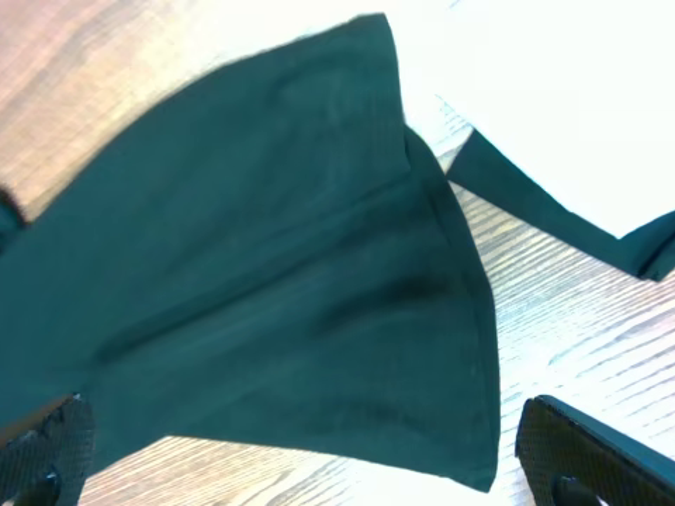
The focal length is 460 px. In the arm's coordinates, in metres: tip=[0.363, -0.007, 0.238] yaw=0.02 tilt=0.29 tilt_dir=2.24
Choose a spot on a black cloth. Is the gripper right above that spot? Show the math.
Black cloth: at (651, 250)
Going straight down, the gripper lands at: (366, 237)
Offset right in the picture ~ 0.181 m
Offset up in the picture ~ -0.002 m
Picture right, in the arm's axes = (cos(yaw), sin(yaw)) = (cos(0.02), sin(0.02)) = (1.000, 0.020)
Picture up, in the arm's axes = (-sin(yaw), cos(yaw)) = (-0.020, 1.000)
Move = offset right * picture right + offset up * picture up = 0.181 * (1.000, 0.020) + (-0.002) * (-0.020, 1.000) = (0.181, 0.002) m
New position = tip + move = (0.363, -0.007) + (0.181, 0.002) = (0.544, -0.005) m
Length of the move = sqrt(0.181**2 + 0.002**2) = 0.181 m
Lined up (within 0.02 m)? 0.181 >= 0.02, so no
